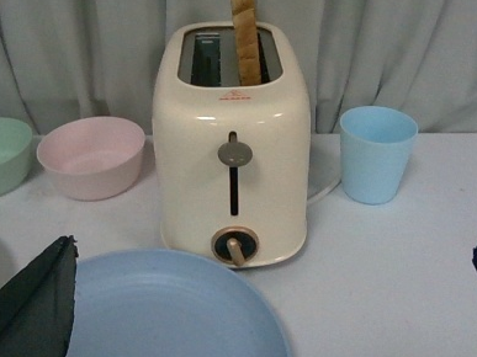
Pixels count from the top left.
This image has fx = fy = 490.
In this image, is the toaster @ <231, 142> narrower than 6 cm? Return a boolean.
false
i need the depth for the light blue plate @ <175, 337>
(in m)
0.376 m, roughly.
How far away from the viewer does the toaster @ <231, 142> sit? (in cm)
The toaster @ <231, 142> sits about 35.7 cm away.
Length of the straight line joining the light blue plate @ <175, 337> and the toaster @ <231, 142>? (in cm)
About 15.8 cm apart.
